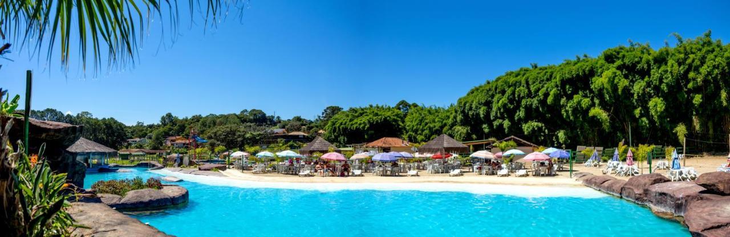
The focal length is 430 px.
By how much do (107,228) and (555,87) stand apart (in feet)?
103

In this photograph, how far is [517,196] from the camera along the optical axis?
43.9 feet

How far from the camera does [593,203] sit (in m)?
11.8

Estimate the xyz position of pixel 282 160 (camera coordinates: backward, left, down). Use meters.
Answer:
(-27.14, 5.21, 2.69)

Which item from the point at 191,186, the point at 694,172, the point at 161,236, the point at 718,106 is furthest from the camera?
the point at 718,106

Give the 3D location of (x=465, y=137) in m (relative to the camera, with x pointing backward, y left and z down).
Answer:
(-38.06, -8.88, 1.70)

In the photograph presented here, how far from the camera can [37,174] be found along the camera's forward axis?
10.0ft

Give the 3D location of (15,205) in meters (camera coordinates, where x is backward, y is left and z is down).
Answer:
(-2.39, 1.95, 0.49)

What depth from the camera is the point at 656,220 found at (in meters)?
9.63

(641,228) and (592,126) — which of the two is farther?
(592,126)

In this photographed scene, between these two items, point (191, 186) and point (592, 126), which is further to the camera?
point (592, 126)

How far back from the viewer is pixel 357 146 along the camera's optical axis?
44.6 m

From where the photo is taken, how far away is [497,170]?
62.3ft

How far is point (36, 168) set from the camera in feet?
13.6

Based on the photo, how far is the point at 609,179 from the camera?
1354 centimetres

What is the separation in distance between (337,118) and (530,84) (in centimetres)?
3031

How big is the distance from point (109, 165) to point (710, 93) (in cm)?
3774

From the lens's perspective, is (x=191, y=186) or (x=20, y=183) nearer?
(x=20, y=183)

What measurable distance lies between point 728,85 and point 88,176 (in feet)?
115

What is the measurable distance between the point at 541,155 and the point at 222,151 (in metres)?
34.8

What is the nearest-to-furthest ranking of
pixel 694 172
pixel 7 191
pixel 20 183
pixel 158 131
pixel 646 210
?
pixel 7 191
pixel 20 183
pixel 646 210
pixel 694 172
pixel 158 131

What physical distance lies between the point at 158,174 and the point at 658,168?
79.2ft

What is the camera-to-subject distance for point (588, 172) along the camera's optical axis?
17.5 metres
